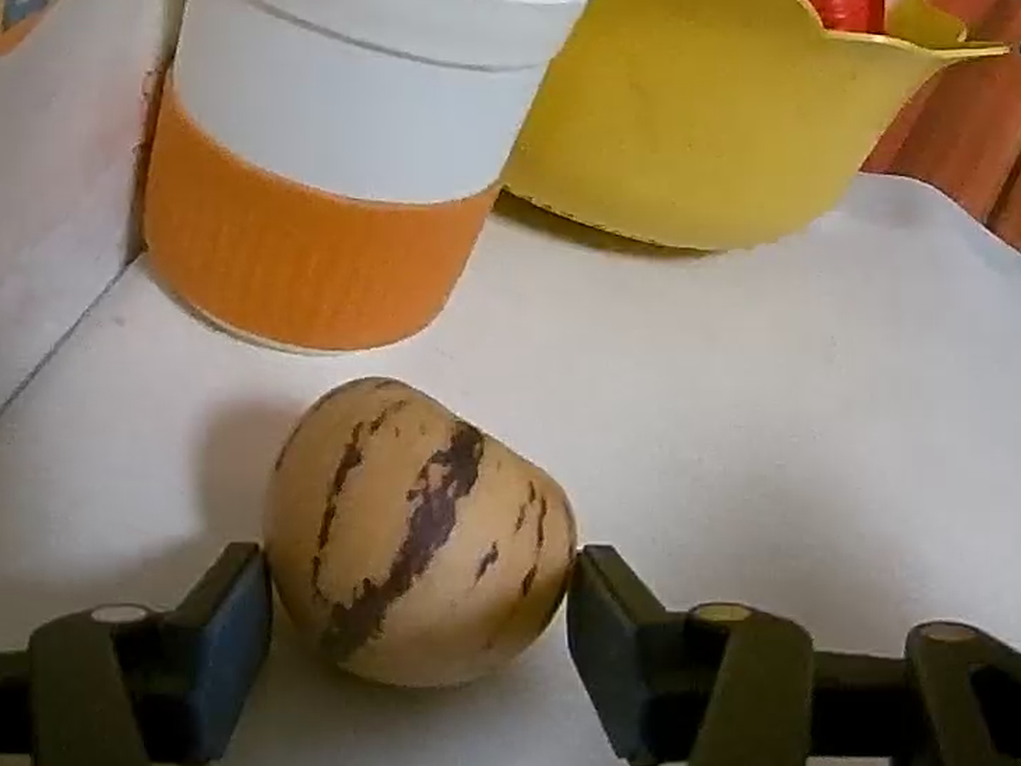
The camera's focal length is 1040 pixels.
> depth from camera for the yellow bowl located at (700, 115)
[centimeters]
26 cm, roughly.
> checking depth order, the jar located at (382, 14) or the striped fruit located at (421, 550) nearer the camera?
Should be the striped fruit.
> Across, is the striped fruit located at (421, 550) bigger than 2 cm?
yes
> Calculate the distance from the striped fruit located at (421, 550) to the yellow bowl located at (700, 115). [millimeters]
About 164 mm apart.
